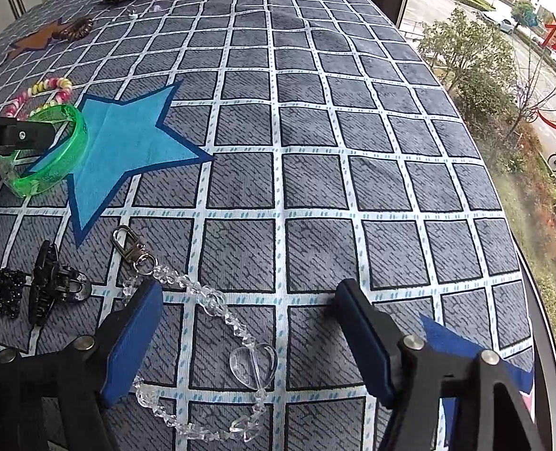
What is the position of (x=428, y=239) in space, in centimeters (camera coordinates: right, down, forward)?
(8.3, 0.8, 14.5)

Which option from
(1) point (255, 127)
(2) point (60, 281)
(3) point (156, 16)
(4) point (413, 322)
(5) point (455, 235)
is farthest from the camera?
(3) point (156, 16)

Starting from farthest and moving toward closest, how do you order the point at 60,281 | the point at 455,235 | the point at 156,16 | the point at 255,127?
the point at 156,16, the point at 255,127, the point at 455,235, the point at 60,281

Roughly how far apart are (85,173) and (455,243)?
221 millimetres

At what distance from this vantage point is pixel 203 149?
0.161 metres

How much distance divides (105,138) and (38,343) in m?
0.132

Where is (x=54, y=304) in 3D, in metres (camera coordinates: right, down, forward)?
(-0.107, 0.041, 0.108)

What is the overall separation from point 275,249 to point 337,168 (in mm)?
63

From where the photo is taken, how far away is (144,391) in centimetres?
9.8

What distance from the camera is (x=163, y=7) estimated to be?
0.895 feet

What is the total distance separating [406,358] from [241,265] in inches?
3.19

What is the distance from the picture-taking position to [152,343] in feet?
0.358

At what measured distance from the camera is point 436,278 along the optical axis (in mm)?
134

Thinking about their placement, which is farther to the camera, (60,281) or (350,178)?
(350,178)

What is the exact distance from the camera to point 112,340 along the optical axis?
69 mm

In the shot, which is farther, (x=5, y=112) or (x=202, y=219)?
(x=5, y=112)

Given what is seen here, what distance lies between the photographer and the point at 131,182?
14.6cm

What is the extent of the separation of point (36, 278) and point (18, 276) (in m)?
0.030

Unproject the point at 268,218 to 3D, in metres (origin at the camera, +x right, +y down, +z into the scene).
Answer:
(-0.005, -0.003, 0.143)

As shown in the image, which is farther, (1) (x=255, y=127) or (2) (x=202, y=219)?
(1) (x=255, y=127)

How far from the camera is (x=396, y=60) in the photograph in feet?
0.777

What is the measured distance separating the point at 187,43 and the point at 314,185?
19.0 centimetres

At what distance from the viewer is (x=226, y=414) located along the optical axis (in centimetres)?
9.8
